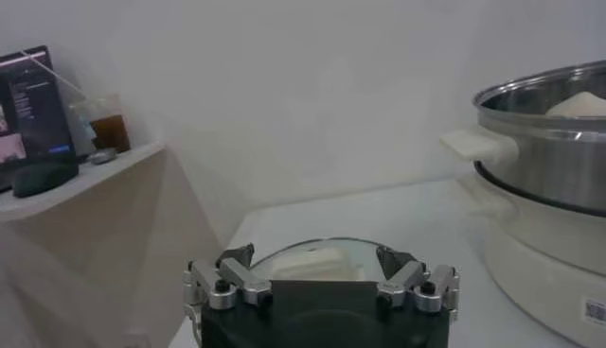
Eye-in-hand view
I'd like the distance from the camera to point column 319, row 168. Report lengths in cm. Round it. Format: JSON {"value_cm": 70}
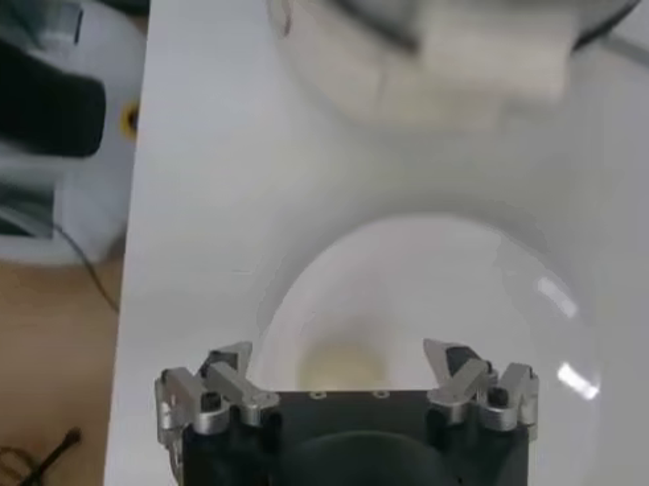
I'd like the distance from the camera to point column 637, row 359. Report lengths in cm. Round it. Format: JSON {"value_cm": 42}
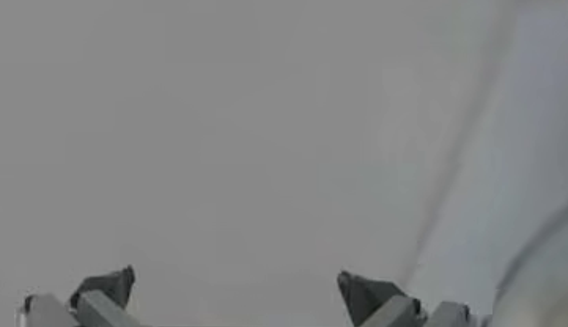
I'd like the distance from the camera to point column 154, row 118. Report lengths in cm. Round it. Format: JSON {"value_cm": 59}
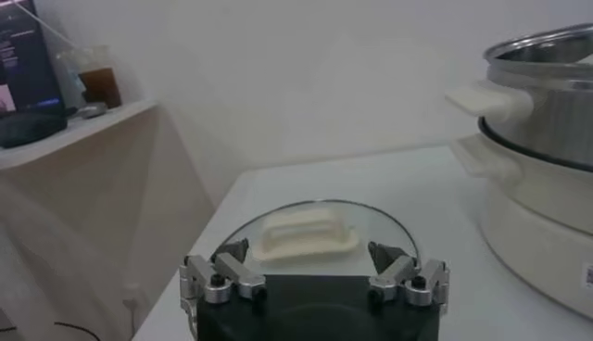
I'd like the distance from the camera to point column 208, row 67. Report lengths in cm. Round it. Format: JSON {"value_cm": 65}
